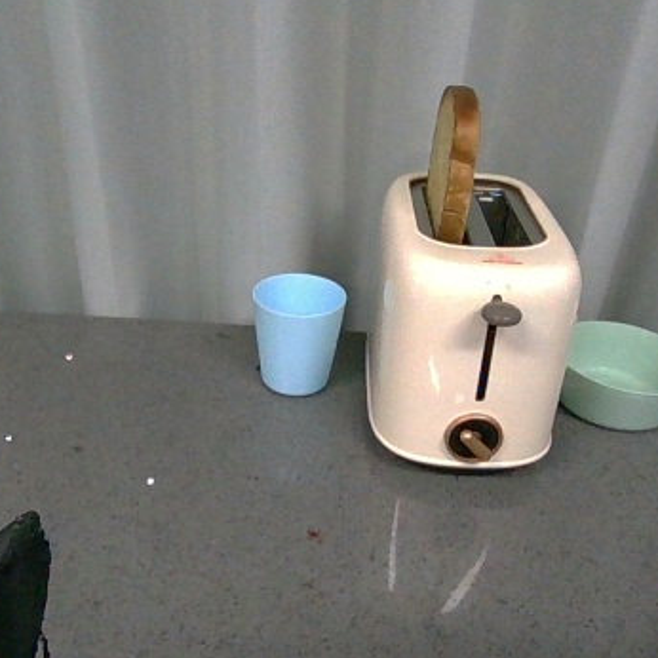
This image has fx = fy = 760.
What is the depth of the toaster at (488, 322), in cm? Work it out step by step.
Physical span ~ 13.0 cm
Opposite edges: (377, 310), (570, 332)
Span in the image = sqrt((570 - 377)**2 + (332 - 310)**2) = 194 px
Distance from the camera = focal length * physical span / span in the image = 760 * 13.0 / 194 = 50.9 cm
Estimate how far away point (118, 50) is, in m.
0.630
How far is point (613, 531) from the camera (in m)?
0.512
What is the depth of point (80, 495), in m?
0.527
